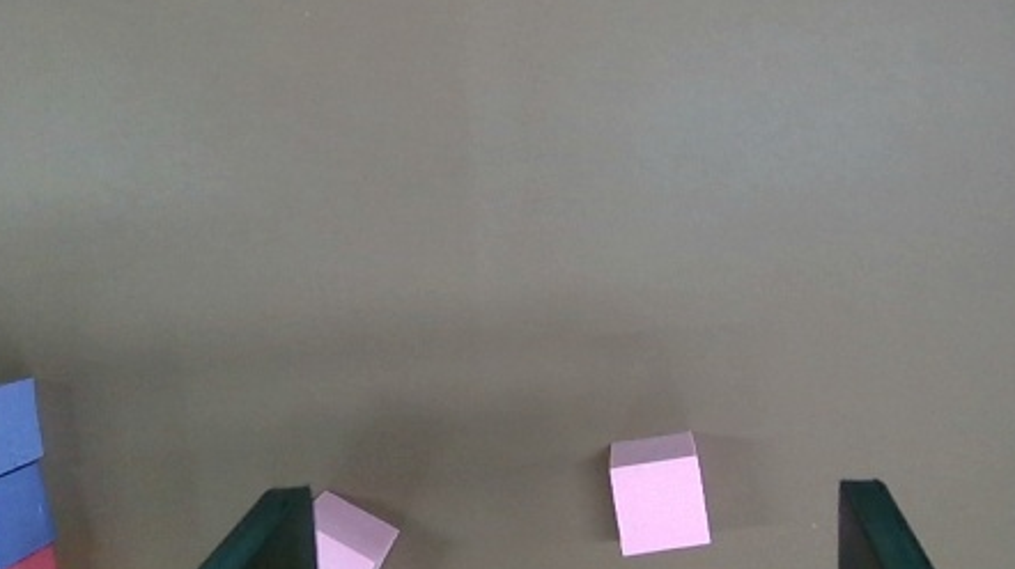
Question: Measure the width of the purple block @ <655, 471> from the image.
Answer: 5.9 centimeters

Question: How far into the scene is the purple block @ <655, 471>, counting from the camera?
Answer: 59.7 centimeters

